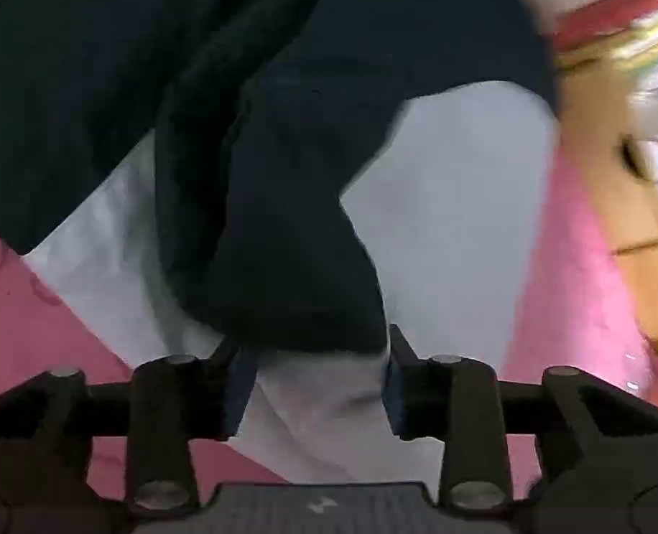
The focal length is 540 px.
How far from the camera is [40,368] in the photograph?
13.1 cm

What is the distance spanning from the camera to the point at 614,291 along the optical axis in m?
0.488

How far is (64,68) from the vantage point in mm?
142

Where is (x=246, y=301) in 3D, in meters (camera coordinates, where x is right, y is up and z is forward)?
(-0.024, -0.010, 0.155)

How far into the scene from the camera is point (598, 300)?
447 mm

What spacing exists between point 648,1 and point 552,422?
0.403 m

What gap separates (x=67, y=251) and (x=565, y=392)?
130 millimetres

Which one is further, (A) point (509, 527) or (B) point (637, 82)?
(B) point (637, 82)

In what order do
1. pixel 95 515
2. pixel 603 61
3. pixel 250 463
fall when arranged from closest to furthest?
pixel 95 515 < pixel 250 463 < pixel 603 61

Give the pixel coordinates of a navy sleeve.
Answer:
[294,246]

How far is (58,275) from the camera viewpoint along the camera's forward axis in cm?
13.9

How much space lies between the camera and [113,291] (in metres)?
0.149

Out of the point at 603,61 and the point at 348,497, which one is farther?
the point at 603,61

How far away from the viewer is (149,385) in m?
0.089

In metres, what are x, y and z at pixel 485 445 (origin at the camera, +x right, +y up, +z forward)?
(0.022, -0.026, 0.073)

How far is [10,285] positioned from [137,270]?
0.129 feet

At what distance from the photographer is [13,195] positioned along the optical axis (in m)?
0.131

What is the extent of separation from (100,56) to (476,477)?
0.156 metres
